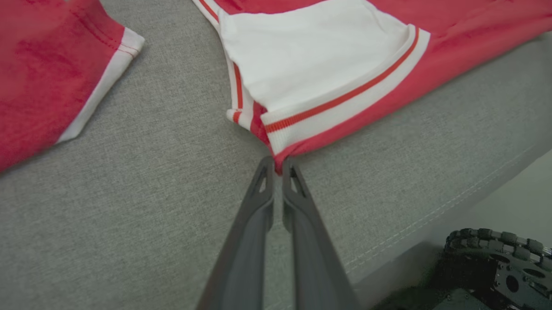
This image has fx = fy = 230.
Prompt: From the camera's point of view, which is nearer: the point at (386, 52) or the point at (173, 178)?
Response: The point at (173, 178)

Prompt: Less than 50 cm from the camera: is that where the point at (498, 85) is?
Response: Yes

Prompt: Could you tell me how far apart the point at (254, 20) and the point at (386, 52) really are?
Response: 10.4 cm

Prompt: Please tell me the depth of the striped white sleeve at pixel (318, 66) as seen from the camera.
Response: 15.5 cm

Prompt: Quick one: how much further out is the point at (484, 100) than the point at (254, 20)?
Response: 3.6 cm

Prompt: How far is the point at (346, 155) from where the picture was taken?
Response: 16.4 cm

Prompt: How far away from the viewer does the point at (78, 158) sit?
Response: 13.2 cm

